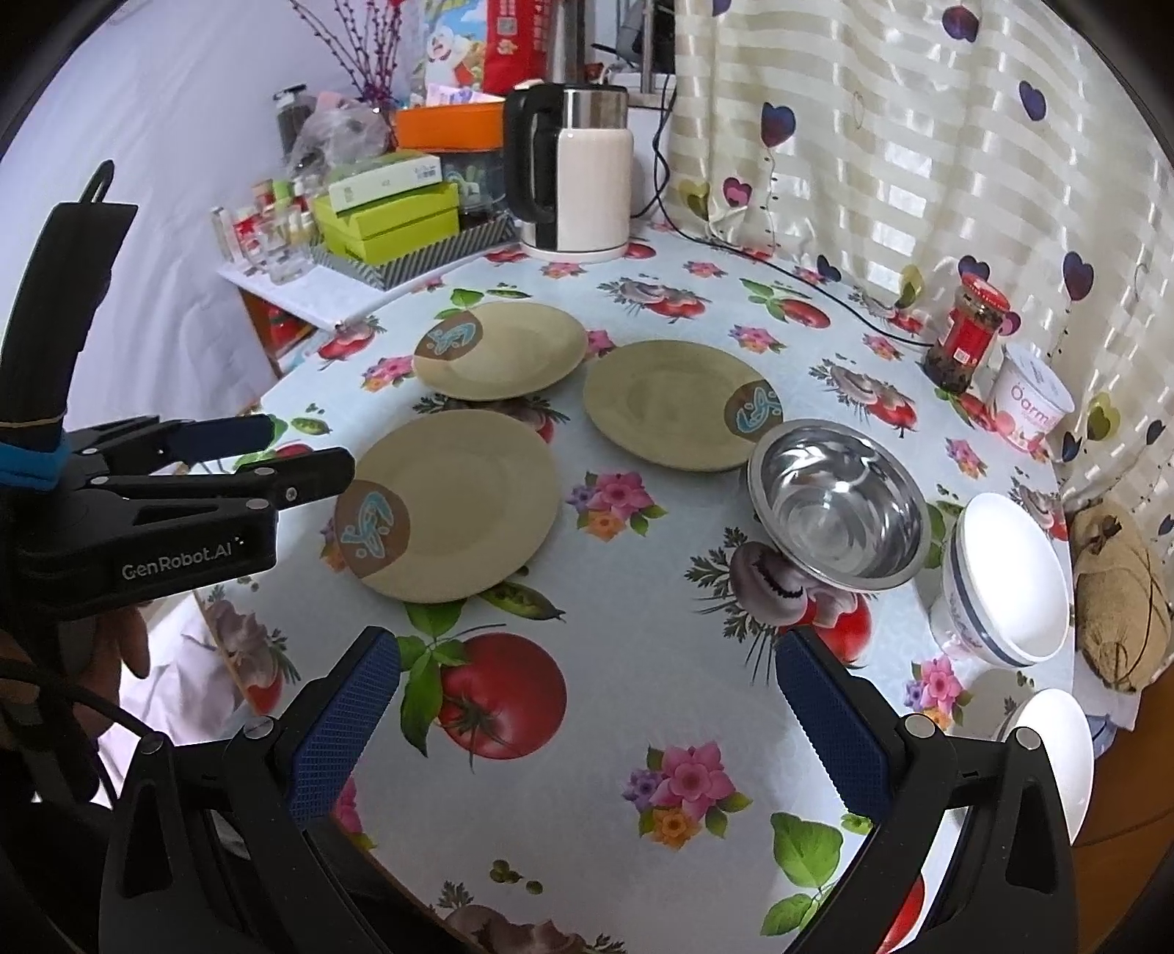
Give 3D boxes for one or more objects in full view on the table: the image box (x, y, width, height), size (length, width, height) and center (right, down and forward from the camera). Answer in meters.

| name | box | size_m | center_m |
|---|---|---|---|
| stainless steel bowl | [748, 419, 182, 172] | [0.124, 0.122, 0.039] | [0.155, 0.023, 0.253] |

